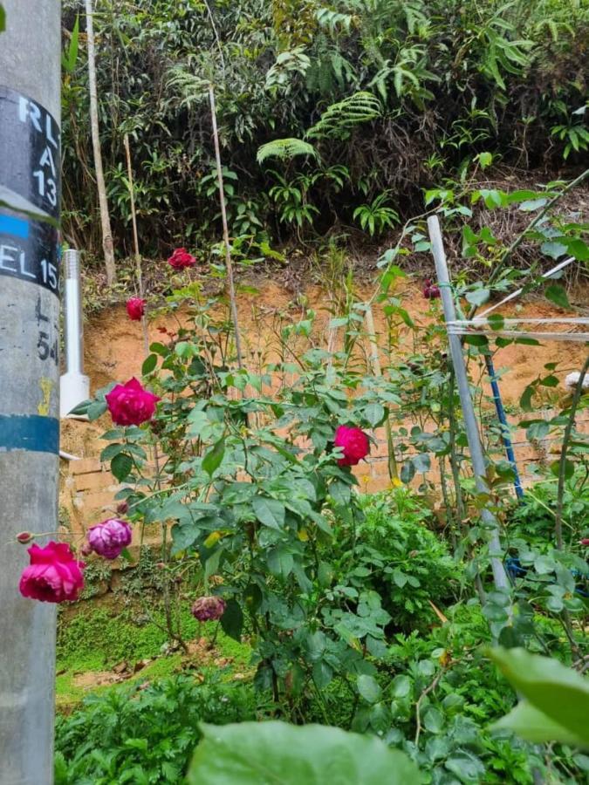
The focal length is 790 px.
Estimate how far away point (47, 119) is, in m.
2.135
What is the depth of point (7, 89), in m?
2.062
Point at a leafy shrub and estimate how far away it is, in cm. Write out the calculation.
Position in the image: (401, 559)
Edges: (373, 494), (431, 622)
Span in the image = √((431 - 373)² + (622 - 494)²) = 141 px
True span ≈ 56.4 cm
Depth = focal length · true span / span in the image = 790 · 56.4 / 141 = 316.0 cm
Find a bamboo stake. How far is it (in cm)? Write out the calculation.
Position in the image: (224, 228)
Edges: (211, 85), (240, 367)
Span in the image = √((240 - 211)² + (367 - 85)²) = 283 px
True span ≈ 112.2 cm
Depth = focal length · true span / span in the image = 790 · 112.2 / 283 = 313.2 cm
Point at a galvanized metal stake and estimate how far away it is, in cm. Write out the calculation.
Position in the image: (467, 401)
Edges: (433, 215), (503, 587)
Span in the image = √((503 - 433)² + (587 - 215)²) = 379 px
True span ≈ 116.9 cm
Depth = focal length · true span / span in the image = 790 · 116.9 / 379 = 243.7 cm
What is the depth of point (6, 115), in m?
2.054
